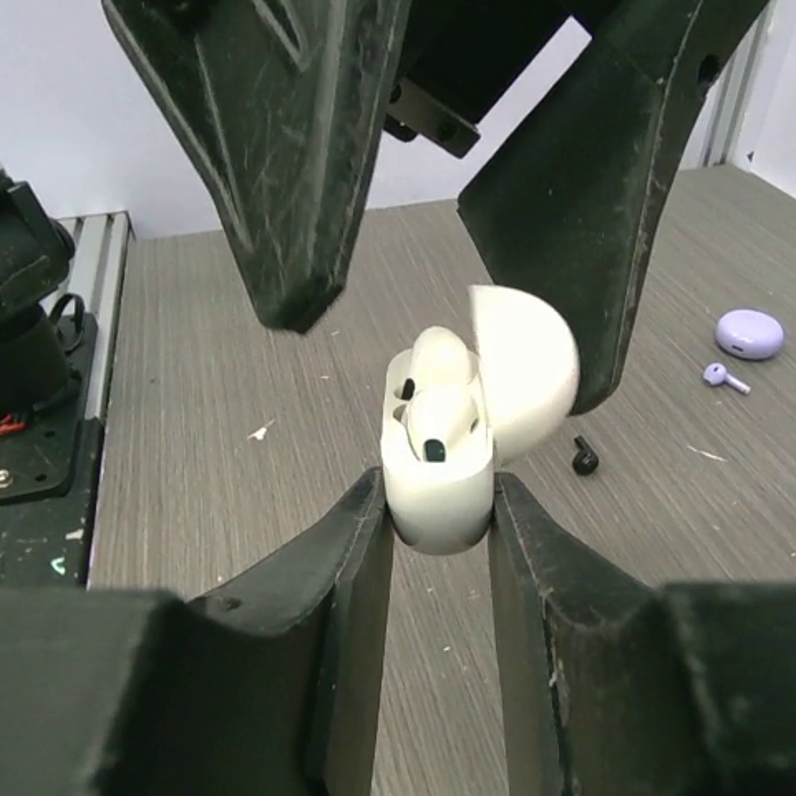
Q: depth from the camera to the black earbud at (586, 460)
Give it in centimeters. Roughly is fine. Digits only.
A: 40
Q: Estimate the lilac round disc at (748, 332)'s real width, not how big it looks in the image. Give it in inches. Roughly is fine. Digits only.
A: 2
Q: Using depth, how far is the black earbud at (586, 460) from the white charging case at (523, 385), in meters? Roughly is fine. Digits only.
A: 0.30
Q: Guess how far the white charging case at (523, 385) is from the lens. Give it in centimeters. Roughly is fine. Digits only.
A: 11
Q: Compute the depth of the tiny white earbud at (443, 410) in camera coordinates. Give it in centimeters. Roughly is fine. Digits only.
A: 12
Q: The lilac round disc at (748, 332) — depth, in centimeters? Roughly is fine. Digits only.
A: 49
